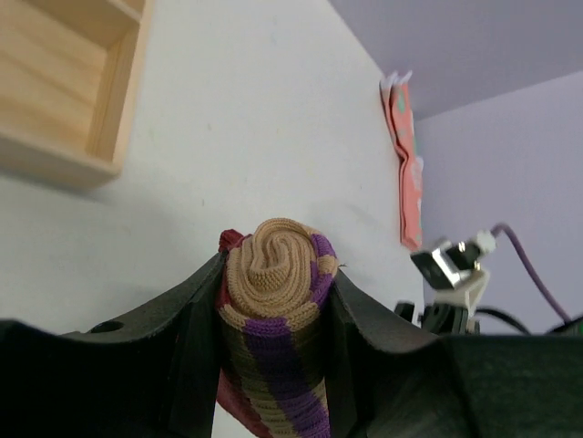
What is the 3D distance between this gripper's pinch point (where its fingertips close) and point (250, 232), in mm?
225

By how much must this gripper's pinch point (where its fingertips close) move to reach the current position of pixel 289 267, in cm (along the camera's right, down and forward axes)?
(0.6, -0.2, -2.8)

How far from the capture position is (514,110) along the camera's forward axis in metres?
0.780

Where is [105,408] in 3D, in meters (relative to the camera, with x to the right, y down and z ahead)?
(-0.027, 0.027, 0.051)

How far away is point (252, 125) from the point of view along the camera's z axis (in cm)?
39.6

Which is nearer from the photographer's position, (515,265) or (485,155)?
(515,265)

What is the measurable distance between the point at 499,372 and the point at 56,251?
0.259m

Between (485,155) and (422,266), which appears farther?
(485,155)

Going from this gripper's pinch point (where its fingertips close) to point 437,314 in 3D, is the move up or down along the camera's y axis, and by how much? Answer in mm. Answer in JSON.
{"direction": "down", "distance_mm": 49}

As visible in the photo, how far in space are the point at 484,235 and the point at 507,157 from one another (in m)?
0.578

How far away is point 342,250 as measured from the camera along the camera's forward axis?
20.31 inches

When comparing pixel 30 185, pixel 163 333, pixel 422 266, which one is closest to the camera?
pixel 163 333

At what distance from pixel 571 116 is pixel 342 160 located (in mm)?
523

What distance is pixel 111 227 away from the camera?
0.845ft

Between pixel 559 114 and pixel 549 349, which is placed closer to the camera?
pixel 549 349

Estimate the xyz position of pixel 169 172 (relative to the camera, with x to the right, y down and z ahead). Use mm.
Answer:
(-102, -41, 302)

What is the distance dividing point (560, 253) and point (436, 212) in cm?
24.9

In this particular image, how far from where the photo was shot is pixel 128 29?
0.806 feet

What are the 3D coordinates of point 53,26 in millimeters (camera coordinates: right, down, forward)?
(-159, -131, 237)

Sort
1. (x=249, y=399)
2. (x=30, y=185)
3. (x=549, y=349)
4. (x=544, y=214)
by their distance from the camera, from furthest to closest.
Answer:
(x=544, y=214), (x=30, y=185), (x=249, y=399), (x=549, y=349)

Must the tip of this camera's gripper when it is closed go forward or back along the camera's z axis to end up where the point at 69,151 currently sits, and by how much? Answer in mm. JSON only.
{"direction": "forward", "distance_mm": 43}

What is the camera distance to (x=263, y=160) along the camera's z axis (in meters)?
0.404

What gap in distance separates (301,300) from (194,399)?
0.137 ft

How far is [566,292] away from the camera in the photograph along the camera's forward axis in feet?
2.119

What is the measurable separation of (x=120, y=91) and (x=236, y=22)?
8.54 inches

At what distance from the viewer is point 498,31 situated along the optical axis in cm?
63.8

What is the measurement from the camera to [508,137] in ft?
2.539
